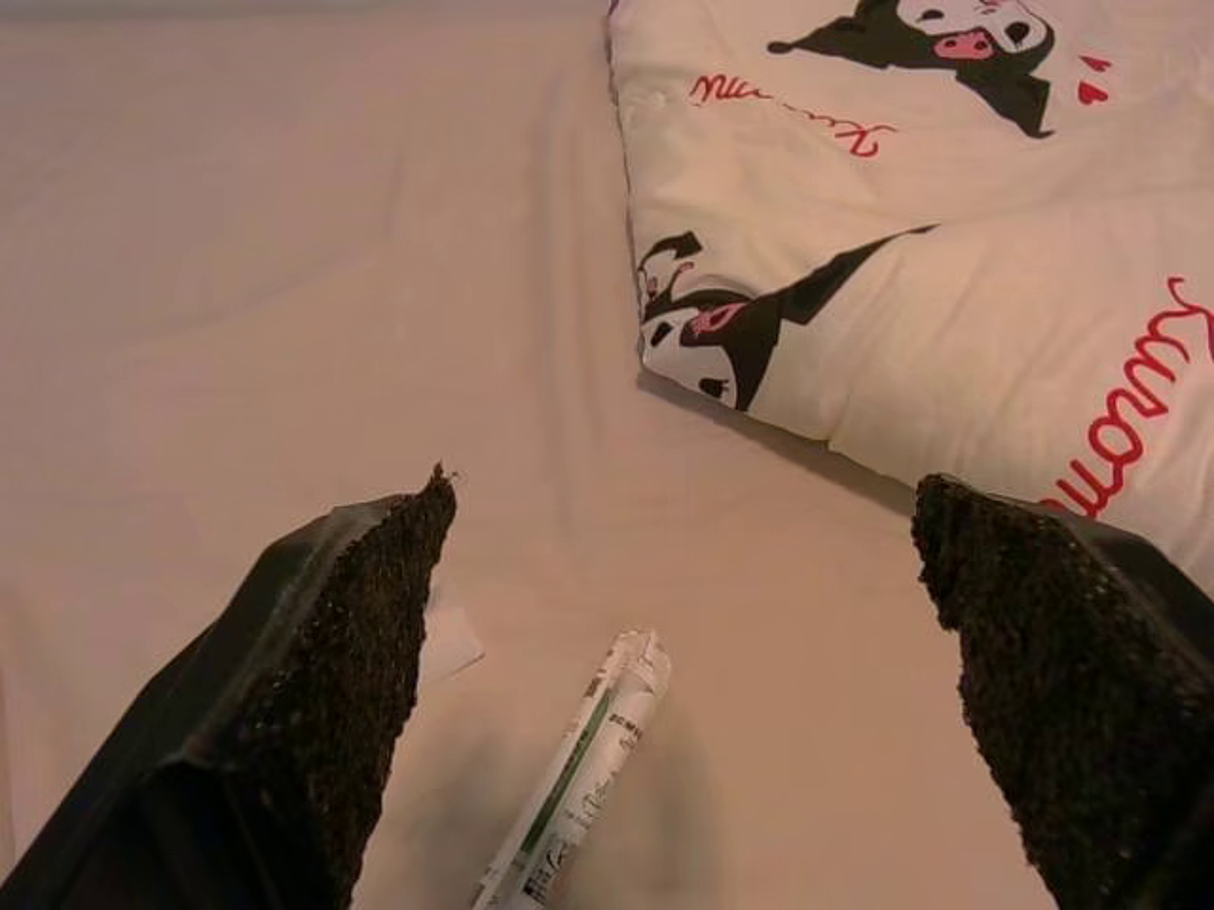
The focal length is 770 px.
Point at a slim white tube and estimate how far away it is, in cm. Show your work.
Location: (579, 766)
Endpoints: (550, 764), (603, 793)
Span in the image = √((603 - 550)² + (793 - 764)²) = 60 px
Physical span ≈ 2.5 cm
Distance = focal length × physical span / span in the image = 770 × 2.5 / 60 = 32.1 cm
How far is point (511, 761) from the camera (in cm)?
32.2
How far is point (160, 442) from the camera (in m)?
0.43
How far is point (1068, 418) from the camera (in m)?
0.31
